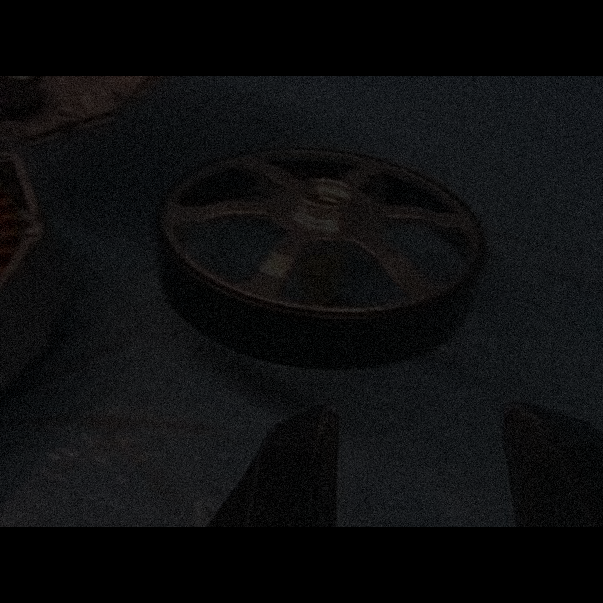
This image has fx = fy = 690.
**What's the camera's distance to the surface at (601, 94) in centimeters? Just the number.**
25.7

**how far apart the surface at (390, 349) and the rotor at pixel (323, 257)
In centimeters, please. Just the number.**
3.5

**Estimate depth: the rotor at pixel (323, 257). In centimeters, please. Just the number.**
18.7

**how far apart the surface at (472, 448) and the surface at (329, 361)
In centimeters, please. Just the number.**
4.2

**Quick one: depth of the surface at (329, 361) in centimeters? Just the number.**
16.4

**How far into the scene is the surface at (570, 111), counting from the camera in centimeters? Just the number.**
25.1

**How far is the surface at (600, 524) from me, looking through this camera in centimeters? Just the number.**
6.5

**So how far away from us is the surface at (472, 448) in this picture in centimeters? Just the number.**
16.6

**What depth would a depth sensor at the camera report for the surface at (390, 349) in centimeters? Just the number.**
16.5

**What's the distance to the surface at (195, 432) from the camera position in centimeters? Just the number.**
17.2

